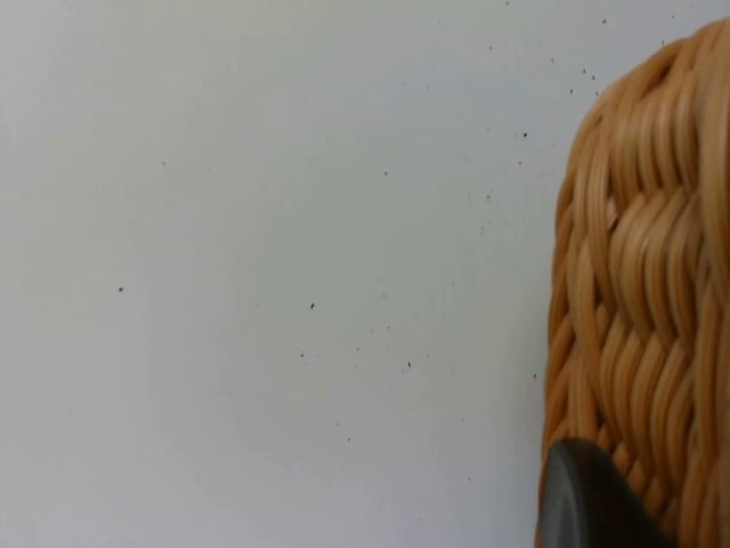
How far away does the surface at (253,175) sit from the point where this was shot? approximately 0.191 metres
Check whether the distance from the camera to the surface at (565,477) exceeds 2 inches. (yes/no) yes
